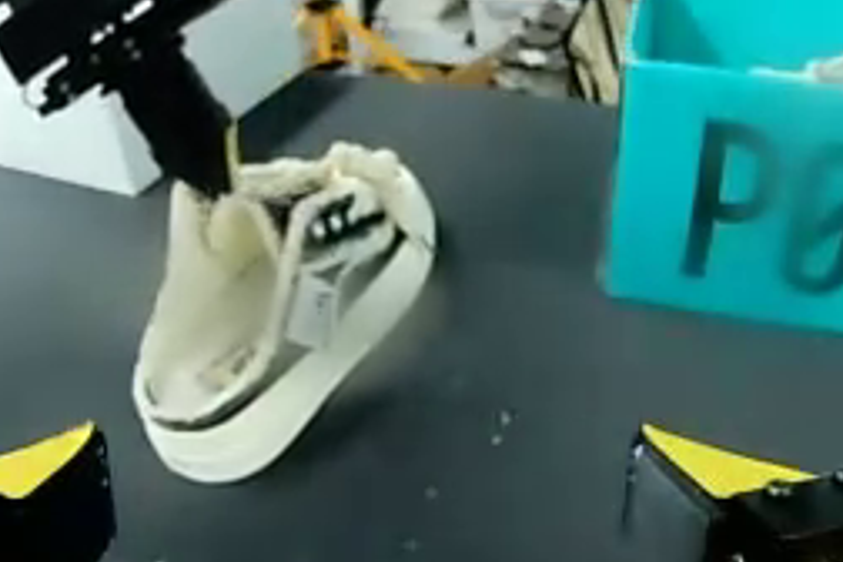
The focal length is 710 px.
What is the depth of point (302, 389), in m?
0.355
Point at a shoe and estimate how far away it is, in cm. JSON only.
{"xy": [292, 269], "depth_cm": 34.4}
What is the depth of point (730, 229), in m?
0.364
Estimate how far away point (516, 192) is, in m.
0.543
